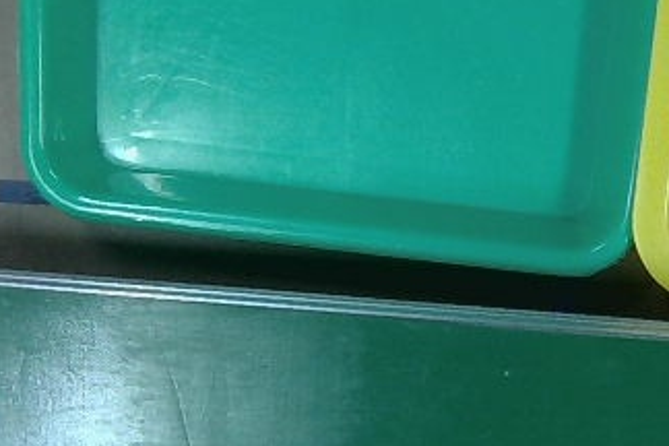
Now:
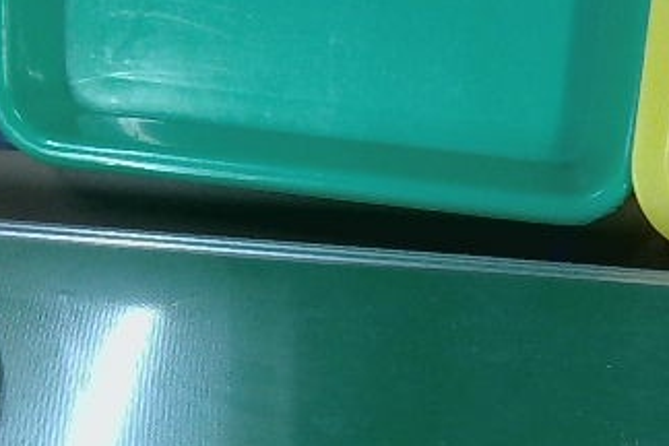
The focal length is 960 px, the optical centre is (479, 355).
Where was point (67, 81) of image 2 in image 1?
[98, 140]
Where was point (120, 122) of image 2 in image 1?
[147, 179]
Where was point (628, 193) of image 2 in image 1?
[629, 245]
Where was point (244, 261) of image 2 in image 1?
[267, 313]
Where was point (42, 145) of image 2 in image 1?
[73, 201]
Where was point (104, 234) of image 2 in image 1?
[135, 288]
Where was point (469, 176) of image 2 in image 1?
[478, 230]
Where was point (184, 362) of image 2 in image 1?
[209, 408]
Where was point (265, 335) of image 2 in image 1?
[285, 383]
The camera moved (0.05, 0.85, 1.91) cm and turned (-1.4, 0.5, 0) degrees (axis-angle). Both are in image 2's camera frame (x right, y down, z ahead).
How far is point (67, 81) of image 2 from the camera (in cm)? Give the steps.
Match in image 1: (98, 140)
Lens distortion: small
Corrected for the turn = (98, 140) rotated by (1.4, -0.5, 0) degrees = (86, 114)
Parallax in y = 114 - 81 = 33 px
Pixels from centre = 114 - 355 = -241 px
Depth = (focal length * move down - pixels from centre * move ahead) / parallax = (960 * 0.85 - (-241) * 1.91) / 33 = (816 - (-460.31)) / 33 = 1276.31 / 33 = 38.7 cm
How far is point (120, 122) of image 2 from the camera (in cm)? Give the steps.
Match in image 1: (147, 179)
Lens distortion: small
Corrected for the turn = (147, 179) rotated by (1.4, -0.5, 0) degrees = (136, 154)
Parallax in y = 154 - 122 = 32 px
Pixels from centre = 154 - 355 = -201 px
Depth = (focal length * move down - pixels from centre * move ahead) / parallax = (960 * 0.85 - (-201) * 1.91) / 32 = (816 - (-383.91)) / 32 = 1199.91 / 32 = 37.5 cm
